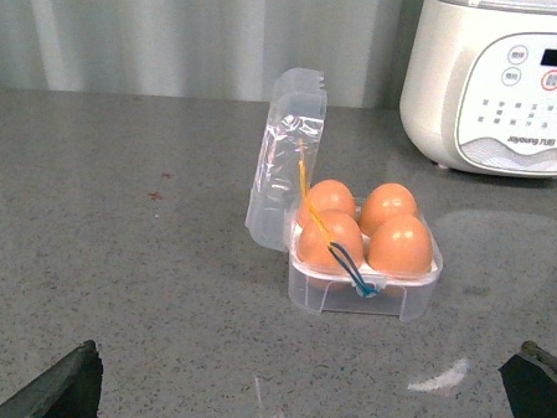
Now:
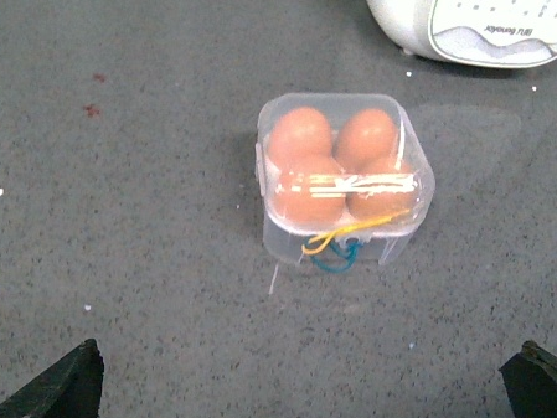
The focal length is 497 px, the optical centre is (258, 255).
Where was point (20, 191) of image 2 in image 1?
[84, 246]
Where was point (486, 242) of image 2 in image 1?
[515, 311]
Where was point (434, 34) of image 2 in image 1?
[461, 144]
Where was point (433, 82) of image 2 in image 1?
[466, 188]
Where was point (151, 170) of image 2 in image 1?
[197, 238]
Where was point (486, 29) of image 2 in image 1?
[510, 139]
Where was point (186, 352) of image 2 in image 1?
[201, 373]
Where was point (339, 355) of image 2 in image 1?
[351, 390]
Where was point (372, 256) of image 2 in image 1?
[393, 312]
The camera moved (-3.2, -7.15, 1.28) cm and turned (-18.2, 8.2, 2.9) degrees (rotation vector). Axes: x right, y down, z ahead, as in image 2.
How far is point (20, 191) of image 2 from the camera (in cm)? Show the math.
Same point in image 1: (84, 246)
Lens distortion: small
Without the rotation = (84, 246) rotated by (18.2, -8.2, -2.9) degrees = (-19, 87)
Disparity in y = 87 - 191 = -104 px
Pixels from centre = 87 - 255 = -168 px
Depth = (focal length * move down - pixels from centre * move ahead) / disparity = (497 * (-7.15) - (-168) * 1.28) / (-104) = (-3553.55 - (-215.04)) / (-104) = -3338.51 / (-104) = 32.1 cm
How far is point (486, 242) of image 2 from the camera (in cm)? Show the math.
Same point in image 1: (515, 311)
Lens distortion: small
Without the rotation = (515, 311) rotated by (18.2, -8.2, -2.9) degrees = (432, 142)
Disparity in y = 142 - 242 = -100 px
Pixels from centre = 142 - 255 = -113 px
Depth = (focal length * move down - pixels from centre * move ahead) / disparity = (497 * (-7.15) - (-113) * 1.28) / (-100) = (-3553.55 - (-144.64)) / (-100) = -3408.91 / (-100) = 34.1 cm
